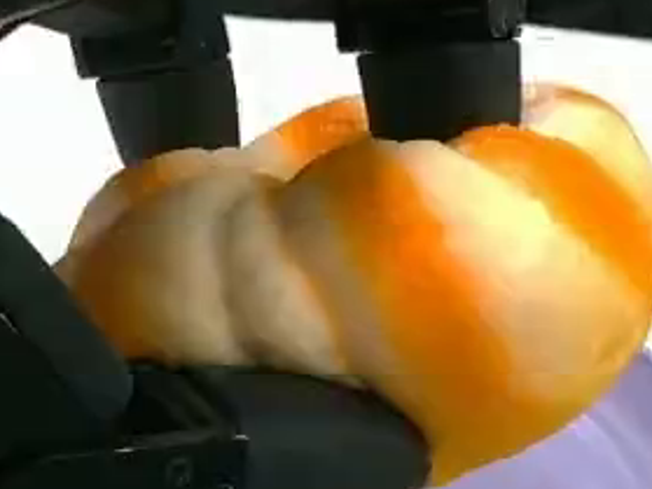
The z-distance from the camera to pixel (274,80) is 16.7 inches.
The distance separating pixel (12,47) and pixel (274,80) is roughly 4.6 inches.
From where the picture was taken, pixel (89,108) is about 15.1 inches away.
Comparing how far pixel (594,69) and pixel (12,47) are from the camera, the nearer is pixel (12,47).
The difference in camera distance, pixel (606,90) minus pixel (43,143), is 4.6 inches.
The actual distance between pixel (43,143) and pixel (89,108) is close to 1.3 inches.
